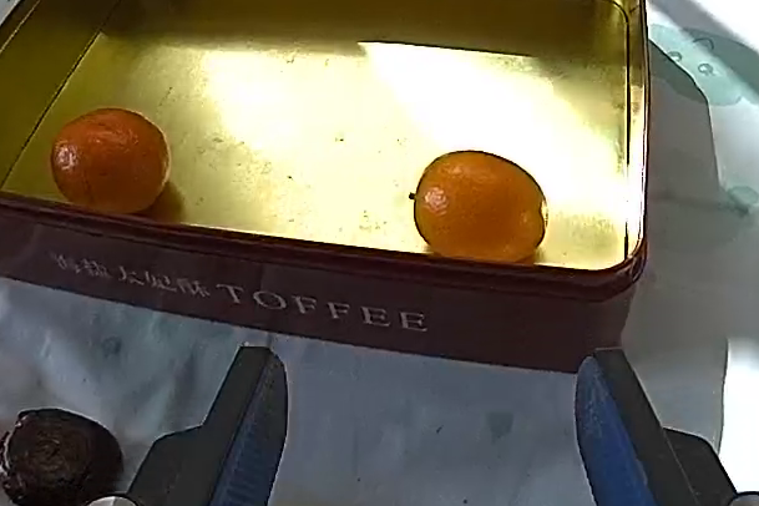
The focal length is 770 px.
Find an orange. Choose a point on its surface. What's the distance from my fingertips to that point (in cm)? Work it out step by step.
Where the fingertips would meet: pixel (437, 382), depth ~ 12.9 cm
Orange: pixel (479, 205), depth ~ 22.2 cm
Forward = object depth - fingertip depth = 22.2 - 12.9 = 9.3 cm
Right of the fingertips ~ 1.3 cm
Down from the fingertips ~ -2.7 cm
Total distance = sqrt(forward**2 + right**2 + down**2) = sqrt(9.3**2 + 1.3**2 + (-2.7)**2) = 9.8 cm
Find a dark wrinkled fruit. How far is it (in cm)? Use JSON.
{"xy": [56, 458], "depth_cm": 18.3}
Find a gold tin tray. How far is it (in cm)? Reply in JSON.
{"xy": [312, 41], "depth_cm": 31.7}
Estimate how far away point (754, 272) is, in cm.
23.4
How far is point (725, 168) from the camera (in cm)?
26.3
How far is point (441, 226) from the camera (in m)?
0.23
